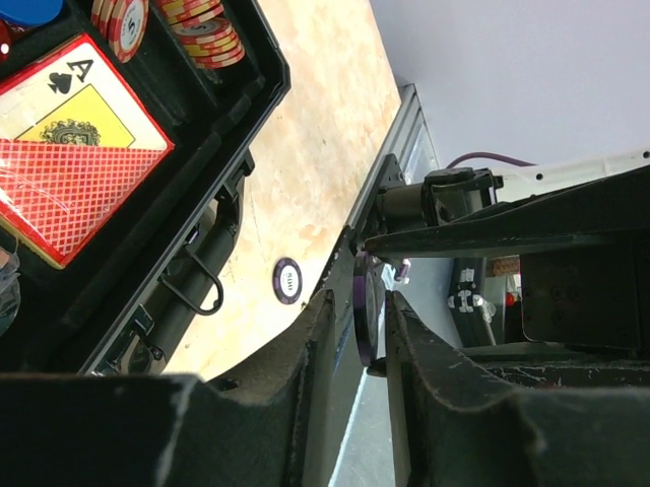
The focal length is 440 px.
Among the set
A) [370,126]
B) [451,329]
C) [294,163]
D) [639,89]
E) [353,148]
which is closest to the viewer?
[294,163]

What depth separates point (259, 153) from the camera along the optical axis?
0.365m

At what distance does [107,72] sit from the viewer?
8.60 inches

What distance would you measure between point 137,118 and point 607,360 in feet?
0.768

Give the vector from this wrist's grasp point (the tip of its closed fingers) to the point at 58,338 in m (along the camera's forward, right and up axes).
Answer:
(0.029, -0.115, -0.018)

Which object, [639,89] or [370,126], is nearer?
[370,126]

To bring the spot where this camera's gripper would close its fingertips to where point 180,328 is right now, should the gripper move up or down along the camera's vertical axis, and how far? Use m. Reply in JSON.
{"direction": "down", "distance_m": 0.028}

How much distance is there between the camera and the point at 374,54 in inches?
24.18

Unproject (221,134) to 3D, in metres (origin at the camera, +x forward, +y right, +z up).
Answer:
(0.271, -0.062, 0.066)

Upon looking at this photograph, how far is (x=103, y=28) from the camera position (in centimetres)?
22.0

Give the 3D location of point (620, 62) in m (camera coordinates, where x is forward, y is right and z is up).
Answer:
(0.620, 0.443, 0.272)

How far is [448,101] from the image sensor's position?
0.761 m

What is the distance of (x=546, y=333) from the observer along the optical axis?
171 mm

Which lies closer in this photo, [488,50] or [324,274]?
[324,274]

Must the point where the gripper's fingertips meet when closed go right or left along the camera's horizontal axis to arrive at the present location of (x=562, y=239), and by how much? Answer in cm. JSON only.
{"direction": "right", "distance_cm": 6.1}

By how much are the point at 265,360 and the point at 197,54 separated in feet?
0.771

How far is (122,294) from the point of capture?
194mm

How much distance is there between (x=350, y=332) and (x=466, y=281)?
40.6 centimetres

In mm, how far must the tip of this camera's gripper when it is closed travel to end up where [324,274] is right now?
290

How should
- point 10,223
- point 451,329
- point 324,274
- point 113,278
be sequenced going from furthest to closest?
1. point 451,329
2. point 324,274
3. point 113,278
4. point 10,223

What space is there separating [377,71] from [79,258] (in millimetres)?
521

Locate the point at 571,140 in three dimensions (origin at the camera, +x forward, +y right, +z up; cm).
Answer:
(72.5, 42.6, 17.9)

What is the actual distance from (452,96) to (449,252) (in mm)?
685

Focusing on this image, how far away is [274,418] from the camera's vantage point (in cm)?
6.3

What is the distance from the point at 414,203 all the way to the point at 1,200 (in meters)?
0.414

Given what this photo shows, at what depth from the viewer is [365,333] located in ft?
0.438

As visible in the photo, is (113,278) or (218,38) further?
(218,38)
